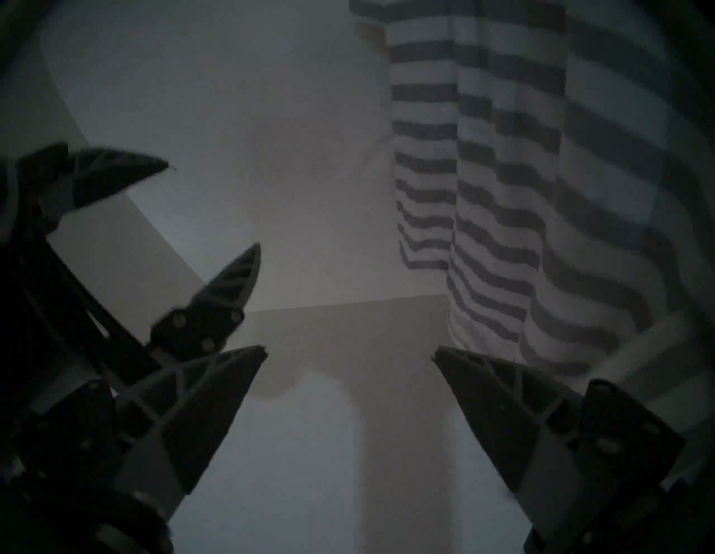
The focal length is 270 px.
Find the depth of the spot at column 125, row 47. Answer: Approx. 25.0 centimeters
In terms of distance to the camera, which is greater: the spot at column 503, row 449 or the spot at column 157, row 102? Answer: The spot at column 157, row 102
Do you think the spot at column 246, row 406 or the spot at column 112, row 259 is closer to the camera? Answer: The spot at column 112, row 259
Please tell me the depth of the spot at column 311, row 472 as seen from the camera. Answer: Approx. 37.4 centimeters
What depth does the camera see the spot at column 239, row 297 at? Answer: Approx. 13.5 centimeters
